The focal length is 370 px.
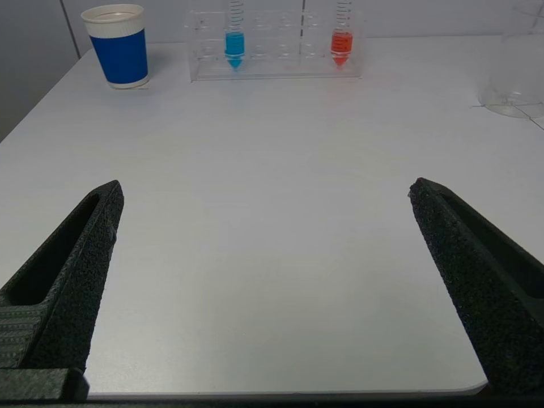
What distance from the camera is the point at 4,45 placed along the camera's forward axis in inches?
25.18

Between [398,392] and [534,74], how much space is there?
38.8 centimetres

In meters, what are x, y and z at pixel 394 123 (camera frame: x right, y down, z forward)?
(0.139, -0.092, 0.428)

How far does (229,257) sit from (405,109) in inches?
11.98

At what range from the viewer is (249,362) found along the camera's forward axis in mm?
220

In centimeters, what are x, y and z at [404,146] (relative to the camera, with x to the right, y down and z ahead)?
(13.7, -6.0, 39.2)

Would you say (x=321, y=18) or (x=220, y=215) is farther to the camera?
(x=321, y=18)

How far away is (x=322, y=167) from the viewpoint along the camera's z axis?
1.189ft

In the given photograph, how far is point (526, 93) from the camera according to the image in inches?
17.06

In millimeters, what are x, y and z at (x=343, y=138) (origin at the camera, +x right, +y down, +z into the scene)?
(76, -71, 402)

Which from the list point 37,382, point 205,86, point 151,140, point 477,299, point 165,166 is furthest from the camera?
point 205,86

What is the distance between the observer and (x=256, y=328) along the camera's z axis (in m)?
0.236

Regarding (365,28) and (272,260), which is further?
(365,28)

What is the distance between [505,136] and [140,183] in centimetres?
38.4

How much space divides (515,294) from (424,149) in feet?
1.104

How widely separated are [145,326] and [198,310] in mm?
36

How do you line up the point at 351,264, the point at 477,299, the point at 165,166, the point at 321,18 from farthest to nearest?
the point at 321,18
the point at 165,166
the point at 351,264
the point at 477,299

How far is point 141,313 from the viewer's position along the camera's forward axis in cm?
24.1

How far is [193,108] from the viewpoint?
450 millimetres

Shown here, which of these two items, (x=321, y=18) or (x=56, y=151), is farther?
(x=321, y=18)

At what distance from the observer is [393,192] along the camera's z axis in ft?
1.105

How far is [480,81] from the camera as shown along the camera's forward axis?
0.516 metres

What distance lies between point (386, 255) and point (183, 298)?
153mm
